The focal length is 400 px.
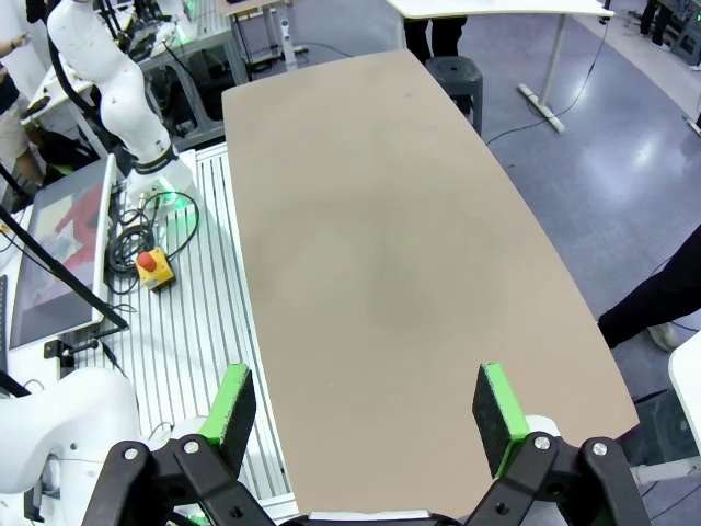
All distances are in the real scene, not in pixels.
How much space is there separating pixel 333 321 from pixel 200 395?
0.347 metres

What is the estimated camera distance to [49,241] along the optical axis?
0.948 metres

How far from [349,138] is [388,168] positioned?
0.137 m

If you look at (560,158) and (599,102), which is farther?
(599,102)

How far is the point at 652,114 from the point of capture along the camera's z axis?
2240 mm

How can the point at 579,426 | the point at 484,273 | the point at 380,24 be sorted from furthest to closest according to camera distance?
the point at 380,24, the point at 484,273, the point at 579,426

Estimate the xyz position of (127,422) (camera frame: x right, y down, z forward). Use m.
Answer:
(-0.264, 0.175, 0.390)

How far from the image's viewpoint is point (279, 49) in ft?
9.115

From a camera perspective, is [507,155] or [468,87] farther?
[507,155]

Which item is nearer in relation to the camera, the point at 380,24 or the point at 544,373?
the point at 544,373

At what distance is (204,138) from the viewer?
84.14 inches

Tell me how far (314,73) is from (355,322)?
795 millimetres

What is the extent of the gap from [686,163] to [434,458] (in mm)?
2822

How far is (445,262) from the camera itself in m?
0.730

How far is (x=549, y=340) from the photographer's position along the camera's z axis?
63.7 centimetres

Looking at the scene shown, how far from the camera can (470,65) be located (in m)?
1.863

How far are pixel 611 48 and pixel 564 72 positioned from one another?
1003mm

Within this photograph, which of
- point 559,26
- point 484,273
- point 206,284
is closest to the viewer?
point 484,273

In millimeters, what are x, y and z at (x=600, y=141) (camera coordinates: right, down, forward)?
(1594, -844, 2102)

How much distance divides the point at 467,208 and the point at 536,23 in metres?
3.479

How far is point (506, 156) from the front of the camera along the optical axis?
2073 mm

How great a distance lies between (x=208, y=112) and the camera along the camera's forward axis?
2.132 m

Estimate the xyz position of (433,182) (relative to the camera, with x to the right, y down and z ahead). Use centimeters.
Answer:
(17.3, -19.6, 82.8)
